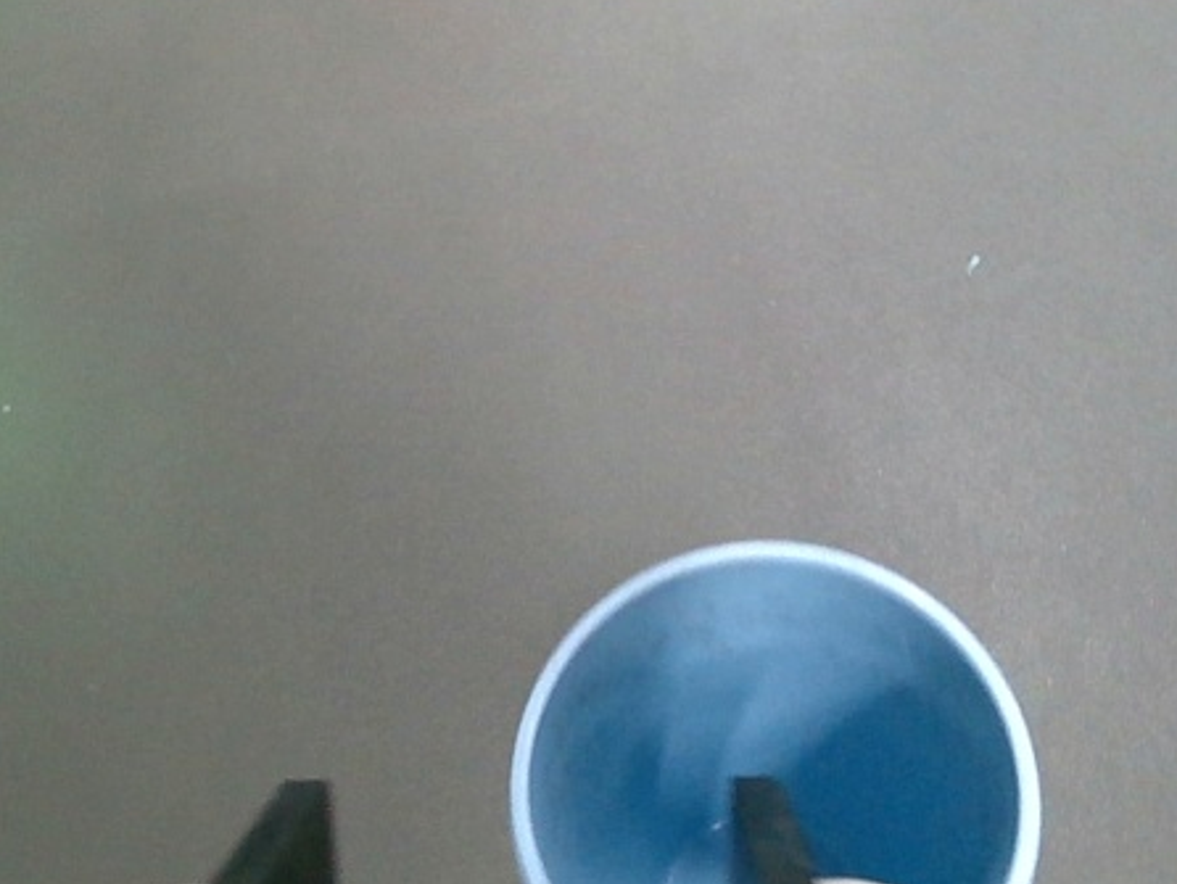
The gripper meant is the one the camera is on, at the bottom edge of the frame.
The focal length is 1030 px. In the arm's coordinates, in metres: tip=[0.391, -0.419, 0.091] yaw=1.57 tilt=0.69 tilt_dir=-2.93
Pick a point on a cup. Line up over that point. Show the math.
Cup: at (864, 724)
Spot straight below the gripper: (532, 870)
Error right in the picture ~ 0.056 m
Error up in the picture ~ 0.024 m
Picture right, in the arm's axes = (cos(yaw), sin(yaw)) = (cos(1.57), sin(1.57)) = (0.001, 1.000)
Picture up, in the arm's axes = (-sin(yaw), cos(yaw)) = (-1.000, 0.001)
Move = error right * picture right + error up * picture up = 0.056 * (0.001, 1.000) + 0.024 * (-1.000, 0.001) = (-0.024, 0.056) m
Goal = tip + move = (0.391, -0.419) + (-0.024, 0.056) = (0.367, -0.363) m
Distance to move = sqrt((-0.024)**2 + 0.056**2) = 0.061 m
Lined up to begin with (within 0.02 m)? 0.061 >= 0.02, so no
